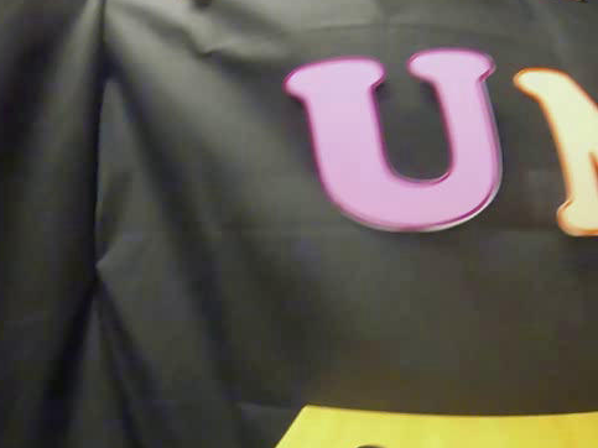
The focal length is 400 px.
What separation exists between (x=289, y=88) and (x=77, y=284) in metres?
0.522

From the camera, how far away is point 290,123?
1.801ft

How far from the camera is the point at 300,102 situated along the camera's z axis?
547 millimetres

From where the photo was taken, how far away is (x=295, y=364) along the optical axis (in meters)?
0.572

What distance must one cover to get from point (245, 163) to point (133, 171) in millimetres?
192

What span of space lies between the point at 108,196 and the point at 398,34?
55.4 centimetres

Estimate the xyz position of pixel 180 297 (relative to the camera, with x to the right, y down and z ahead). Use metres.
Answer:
(-0.187, 0.133, 0.598)

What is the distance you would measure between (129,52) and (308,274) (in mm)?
513

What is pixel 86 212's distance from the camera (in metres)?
0.629

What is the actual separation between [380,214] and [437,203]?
8.4 centimetres

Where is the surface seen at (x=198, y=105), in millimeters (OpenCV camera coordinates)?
(-137, -208, 568)

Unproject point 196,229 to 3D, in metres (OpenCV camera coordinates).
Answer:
(-0.154, 0.009, 0.584)

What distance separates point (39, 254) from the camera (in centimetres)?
58.8

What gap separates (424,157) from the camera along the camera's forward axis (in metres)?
0.522

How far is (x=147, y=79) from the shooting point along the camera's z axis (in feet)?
1.923

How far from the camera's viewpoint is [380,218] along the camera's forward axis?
540 mm

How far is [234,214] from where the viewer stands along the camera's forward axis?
57.0 centimetres

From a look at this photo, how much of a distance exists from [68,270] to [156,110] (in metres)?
0.357
